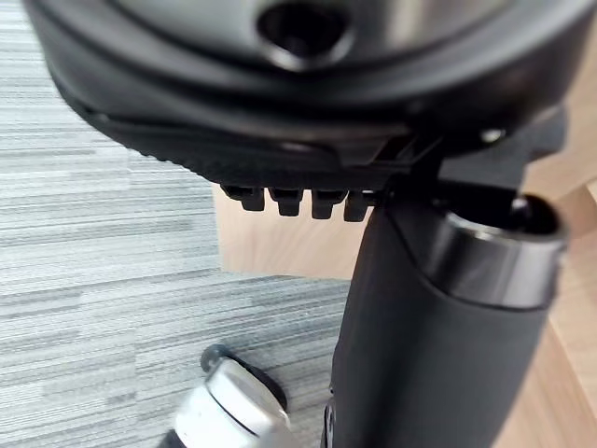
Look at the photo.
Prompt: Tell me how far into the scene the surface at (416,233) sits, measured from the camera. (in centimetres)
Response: 5.2 centimetres

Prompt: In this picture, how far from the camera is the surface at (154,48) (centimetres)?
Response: 4.0 centimetres

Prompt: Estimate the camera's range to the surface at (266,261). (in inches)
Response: 20.4 inches

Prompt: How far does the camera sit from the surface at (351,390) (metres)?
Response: 0.070 metres

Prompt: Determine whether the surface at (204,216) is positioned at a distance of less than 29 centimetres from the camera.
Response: nope

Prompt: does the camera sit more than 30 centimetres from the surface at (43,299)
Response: yep

